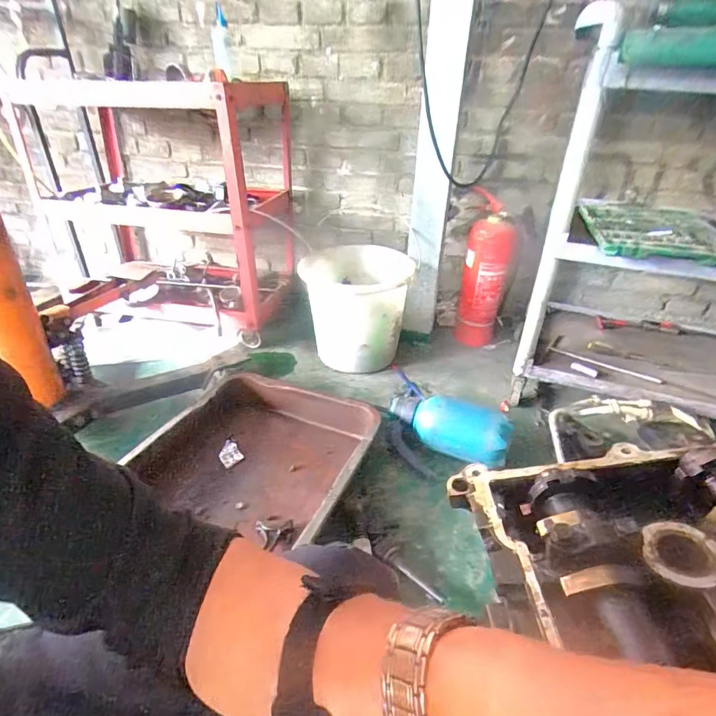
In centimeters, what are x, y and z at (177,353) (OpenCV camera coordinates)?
(-60.4, -1.6, 144.8)

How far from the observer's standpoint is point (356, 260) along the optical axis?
4.403 ft

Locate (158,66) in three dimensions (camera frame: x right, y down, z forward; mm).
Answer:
(-554, -810, 1204)

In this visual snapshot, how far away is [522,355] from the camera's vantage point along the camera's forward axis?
1138 mm

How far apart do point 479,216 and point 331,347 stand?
23.40 inches

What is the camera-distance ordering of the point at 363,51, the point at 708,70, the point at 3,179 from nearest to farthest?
the point at 708,70 → the point at 363,51 → the point at 3,179

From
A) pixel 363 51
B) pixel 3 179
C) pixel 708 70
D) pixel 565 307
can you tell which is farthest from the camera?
pixel 3 179

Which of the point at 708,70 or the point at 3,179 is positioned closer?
the point at 708,70

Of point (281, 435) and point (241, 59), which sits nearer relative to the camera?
point (281, 435)

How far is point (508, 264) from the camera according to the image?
1318mm

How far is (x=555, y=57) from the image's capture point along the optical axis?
1.162 meters

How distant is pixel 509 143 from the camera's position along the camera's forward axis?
49.95 inches

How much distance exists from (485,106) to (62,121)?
131.3 cm

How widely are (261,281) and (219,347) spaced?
11.01 inches

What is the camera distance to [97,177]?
58.63 inches

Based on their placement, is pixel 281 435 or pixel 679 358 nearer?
pixel 281 435

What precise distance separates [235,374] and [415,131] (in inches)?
34.10

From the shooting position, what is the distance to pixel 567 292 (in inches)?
57.61

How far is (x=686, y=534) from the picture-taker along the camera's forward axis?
249 mm

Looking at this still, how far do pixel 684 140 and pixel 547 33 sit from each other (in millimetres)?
474

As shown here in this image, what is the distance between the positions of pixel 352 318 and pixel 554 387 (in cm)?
59.7

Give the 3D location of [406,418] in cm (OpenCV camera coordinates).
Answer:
(11.7, 14.5, 104.1)

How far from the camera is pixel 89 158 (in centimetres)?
144.8
